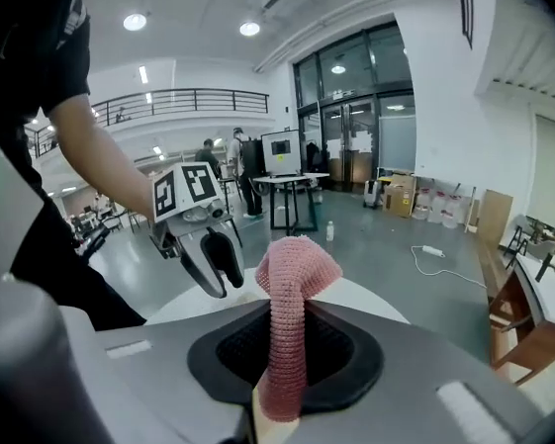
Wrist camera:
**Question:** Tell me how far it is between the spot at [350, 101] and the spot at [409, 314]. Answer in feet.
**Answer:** 14.9

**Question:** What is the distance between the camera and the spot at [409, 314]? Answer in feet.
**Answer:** 2.3

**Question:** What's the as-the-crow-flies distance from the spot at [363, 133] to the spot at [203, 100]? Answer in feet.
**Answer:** 15.7

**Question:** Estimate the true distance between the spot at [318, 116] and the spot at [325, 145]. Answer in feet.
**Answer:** 3.3

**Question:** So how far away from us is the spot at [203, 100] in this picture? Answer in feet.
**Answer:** 12.2

